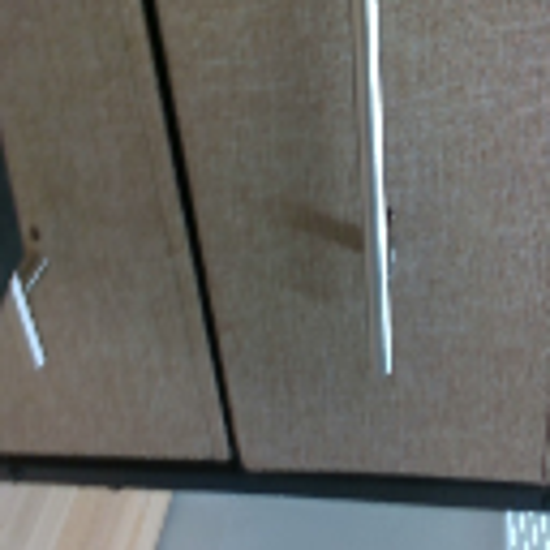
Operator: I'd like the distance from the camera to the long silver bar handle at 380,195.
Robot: 9.6 inches
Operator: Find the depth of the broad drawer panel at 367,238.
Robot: 10.0 inches
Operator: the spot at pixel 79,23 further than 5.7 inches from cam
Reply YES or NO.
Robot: YES
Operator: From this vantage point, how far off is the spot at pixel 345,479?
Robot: 13.7 inches
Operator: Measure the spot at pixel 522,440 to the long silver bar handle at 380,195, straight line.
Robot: 6.0 inches
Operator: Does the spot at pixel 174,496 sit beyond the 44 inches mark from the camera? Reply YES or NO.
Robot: NO
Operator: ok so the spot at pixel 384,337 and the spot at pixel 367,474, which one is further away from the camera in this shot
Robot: The spot at pixel 367,474
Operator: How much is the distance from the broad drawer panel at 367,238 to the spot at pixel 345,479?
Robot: 5.8 inches
